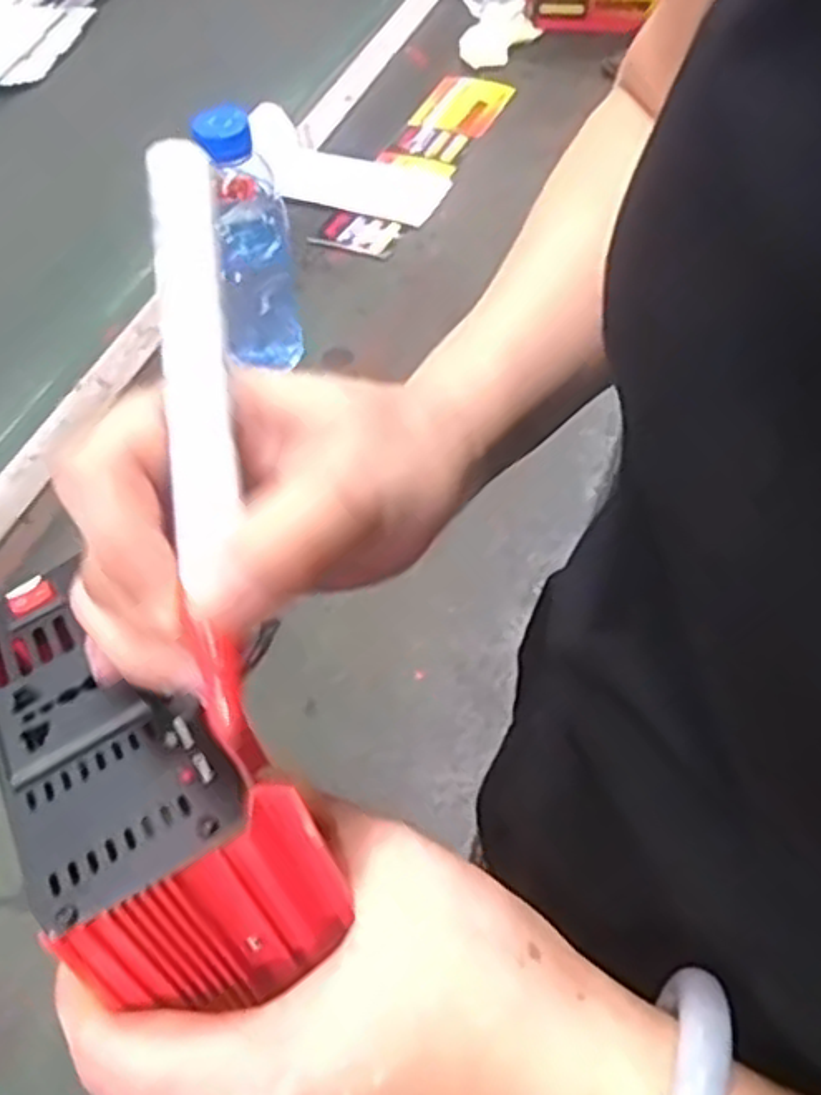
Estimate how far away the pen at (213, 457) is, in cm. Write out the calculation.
Opposite edges: (177, 138), (226, 748)
Physical size across the line of sight ≈ 13.7 cm
Size in the image = √((226 − 177)² + (748 − 138)²) = 612 px
Focal length ≈ 960 px
Distance = focal length × physical size / size in the image = 960 × 13.7 / 612 = 21.5 cm
